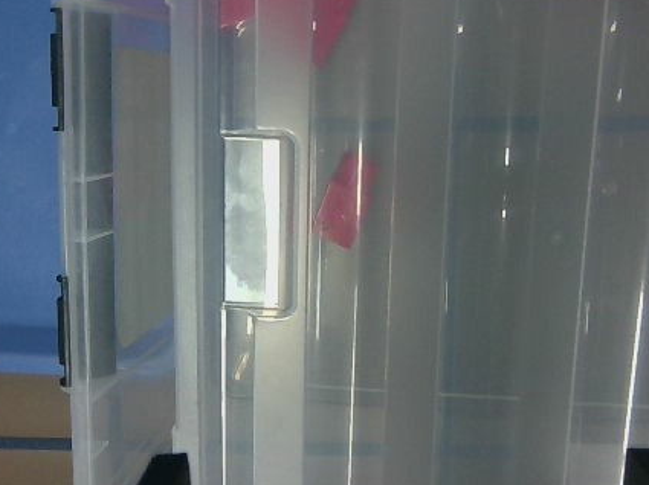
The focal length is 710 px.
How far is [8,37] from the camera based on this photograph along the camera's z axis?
1.546ft

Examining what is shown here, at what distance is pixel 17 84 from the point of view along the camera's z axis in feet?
1.57

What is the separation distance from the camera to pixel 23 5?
0.47 m

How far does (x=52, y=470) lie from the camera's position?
54.2 centimetres

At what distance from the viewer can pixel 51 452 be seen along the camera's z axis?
53.9 cm

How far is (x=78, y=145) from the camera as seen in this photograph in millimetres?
315

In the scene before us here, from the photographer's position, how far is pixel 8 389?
0.53 m

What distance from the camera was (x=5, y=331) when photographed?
512 mm

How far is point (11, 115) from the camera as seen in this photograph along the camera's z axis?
1.583ft
